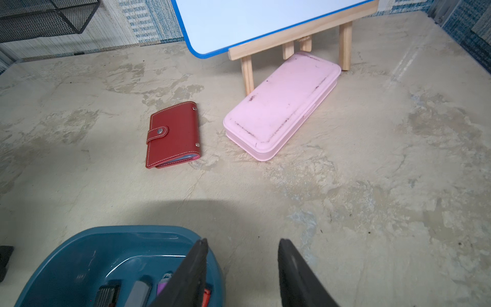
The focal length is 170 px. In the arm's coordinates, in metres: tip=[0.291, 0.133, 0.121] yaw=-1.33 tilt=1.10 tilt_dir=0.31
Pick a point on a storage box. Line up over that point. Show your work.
Storage box: at (263, 122)
Where the gripper would land: (256, 267)
Gap right in the picture: about 0.019 m
Gap up in the picture: about 0.157 m
Picture right, in the arm's axes = (cos(yaw), sin(yaw)) = (cos(-1.33), sin(-1.33)) = (0.238, -0.971)
Picture up, in the arm's axes = (-sin(yaw), cos(yaw)) = (0.971, 0.238)
Move = gap right * picture right + gap up * picture up = 0.019 * (0.238, -0.971) + 0.157 * (0.971, 0.238) = (0.157, 0.019) m
New position = tip + move = (0.291, 0.133) + (0.157, 0.019) = (0.448, 0.152) m
Distance to move = sqrt(0.157^2 + 0.019^2) = 0.158 m
Lined up before moving (within 0.02 m)? 0.158 >= 0.02, so no
